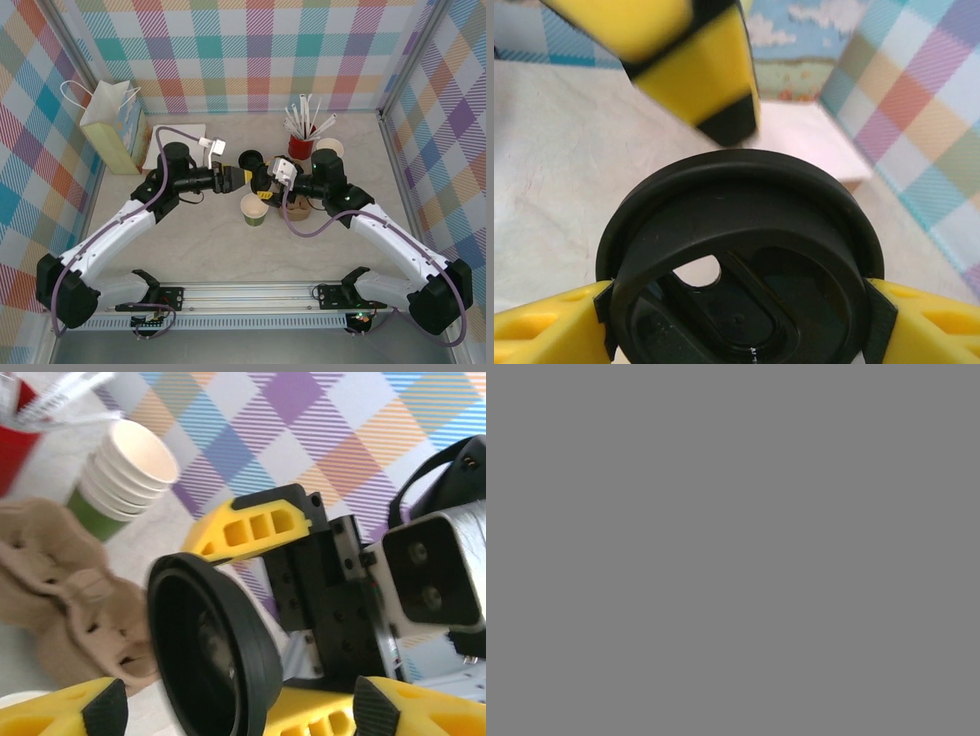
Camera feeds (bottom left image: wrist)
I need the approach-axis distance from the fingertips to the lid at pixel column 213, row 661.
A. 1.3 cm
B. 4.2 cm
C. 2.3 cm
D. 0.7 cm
B. 4.2 cm
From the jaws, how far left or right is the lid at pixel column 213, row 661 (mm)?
Left 11 mm.
